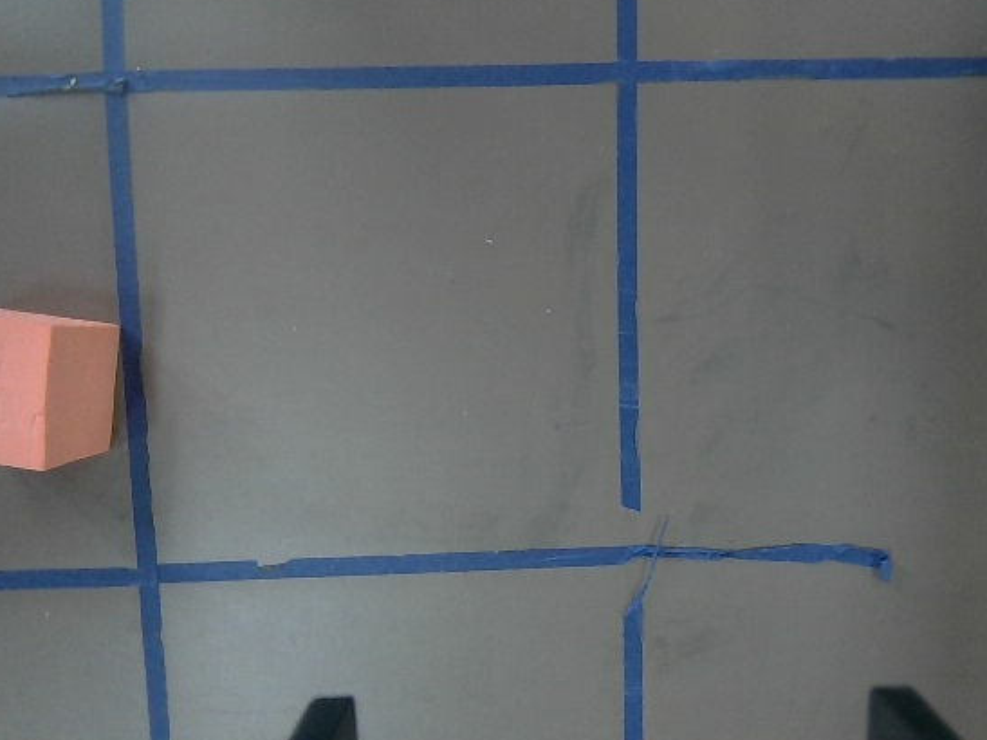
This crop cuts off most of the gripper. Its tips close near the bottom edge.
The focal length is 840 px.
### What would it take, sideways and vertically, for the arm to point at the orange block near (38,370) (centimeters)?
left: 22.5, up: 5.4

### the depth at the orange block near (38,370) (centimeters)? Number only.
34.9

